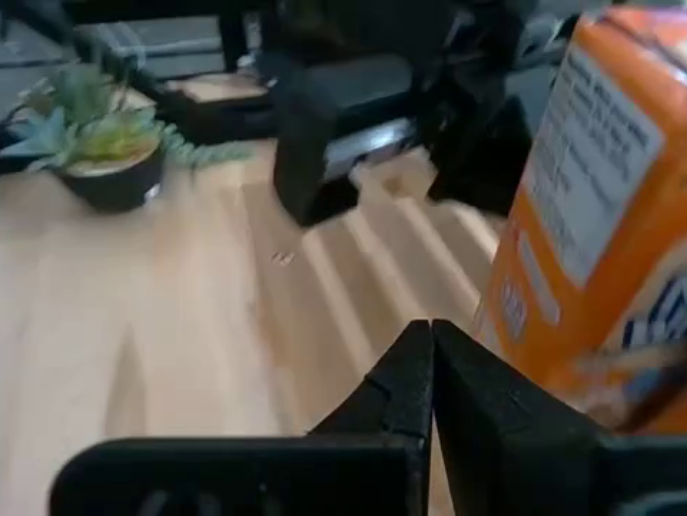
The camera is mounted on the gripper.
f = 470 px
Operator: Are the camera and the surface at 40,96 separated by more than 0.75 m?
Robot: no
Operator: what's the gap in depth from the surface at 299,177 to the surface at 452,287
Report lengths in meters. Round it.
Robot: ~0.28 m
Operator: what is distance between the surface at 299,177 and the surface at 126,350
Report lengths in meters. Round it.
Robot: ~0.29 m
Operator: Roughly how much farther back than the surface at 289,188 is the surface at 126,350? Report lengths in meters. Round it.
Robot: ~0.22 m
